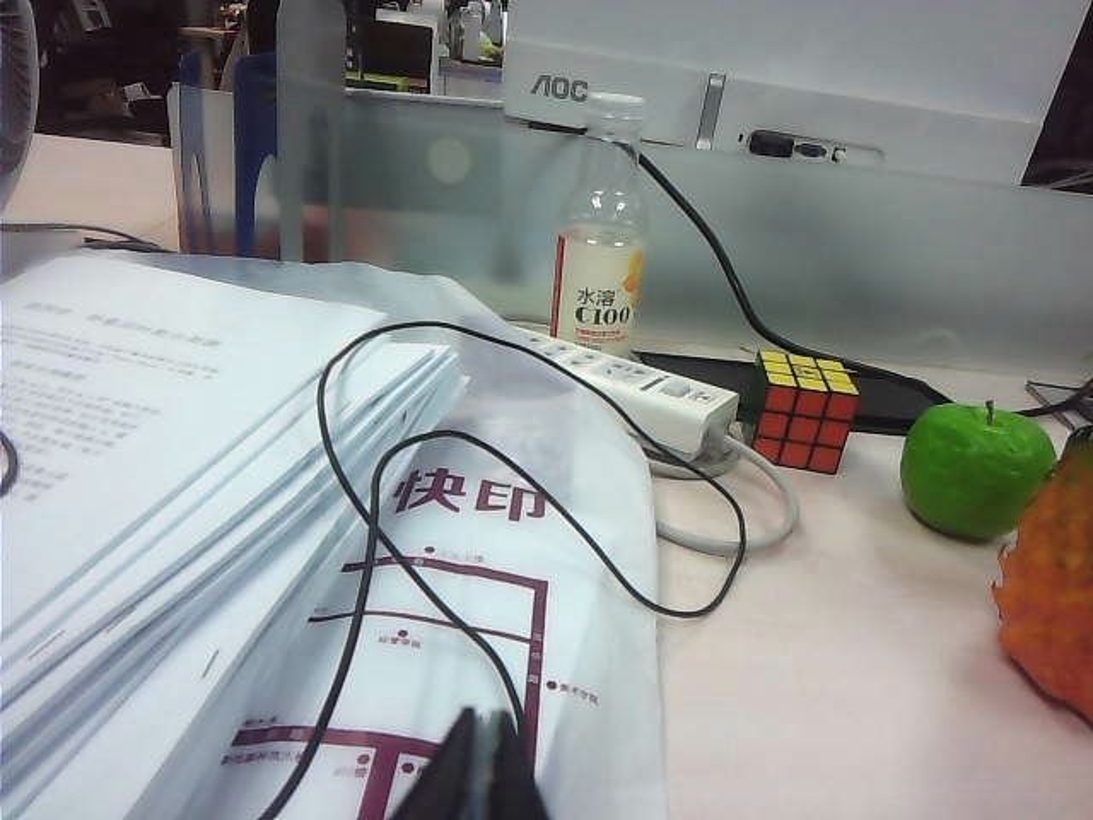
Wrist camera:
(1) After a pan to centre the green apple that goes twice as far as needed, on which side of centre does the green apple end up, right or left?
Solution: Left.
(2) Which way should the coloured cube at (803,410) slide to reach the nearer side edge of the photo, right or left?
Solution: Right.
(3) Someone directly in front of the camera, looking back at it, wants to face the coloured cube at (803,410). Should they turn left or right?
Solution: Left.
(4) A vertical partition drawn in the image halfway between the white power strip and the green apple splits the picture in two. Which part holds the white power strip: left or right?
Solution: Left.
